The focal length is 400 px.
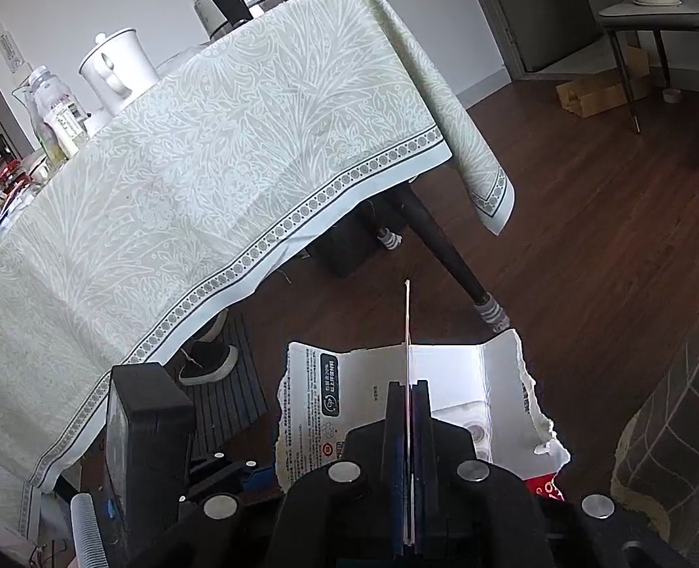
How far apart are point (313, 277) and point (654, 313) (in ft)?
3.47

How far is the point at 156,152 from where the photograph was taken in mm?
404

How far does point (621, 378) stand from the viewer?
1.882ft

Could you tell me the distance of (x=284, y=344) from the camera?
1.19m

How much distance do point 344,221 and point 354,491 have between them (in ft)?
3.75

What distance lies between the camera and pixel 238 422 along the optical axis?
3.421 feet

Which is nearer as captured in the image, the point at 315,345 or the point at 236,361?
the point at 315,345

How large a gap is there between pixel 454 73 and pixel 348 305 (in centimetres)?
143.9

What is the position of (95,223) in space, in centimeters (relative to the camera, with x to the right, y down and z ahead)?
(-31.2, -7.3, 41.5)

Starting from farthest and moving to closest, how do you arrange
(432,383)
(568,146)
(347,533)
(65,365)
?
(568,146) > (65,365) > (432,383) > (347,533)

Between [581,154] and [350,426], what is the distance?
1.32m

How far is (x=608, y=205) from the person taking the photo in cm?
89.0

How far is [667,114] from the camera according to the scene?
101.7 cm

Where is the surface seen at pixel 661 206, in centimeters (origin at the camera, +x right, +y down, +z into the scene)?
(77.8, -20.3, 77.7)

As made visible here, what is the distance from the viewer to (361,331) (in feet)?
3.46

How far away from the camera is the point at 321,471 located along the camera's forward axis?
0.08 meters

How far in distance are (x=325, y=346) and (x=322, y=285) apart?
28.8cm

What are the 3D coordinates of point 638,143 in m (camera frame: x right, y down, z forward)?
(0.911, -0.463, 0.992)

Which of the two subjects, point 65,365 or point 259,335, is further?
point 259,335

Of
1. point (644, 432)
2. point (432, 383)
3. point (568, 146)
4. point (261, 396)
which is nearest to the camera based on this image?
point (432, 383)

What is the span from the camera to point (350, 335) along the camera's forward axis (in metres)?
1.06

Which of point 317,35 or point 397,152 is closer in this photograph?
point 317,35

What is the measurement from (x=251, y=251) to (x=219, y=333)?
3.478 ft
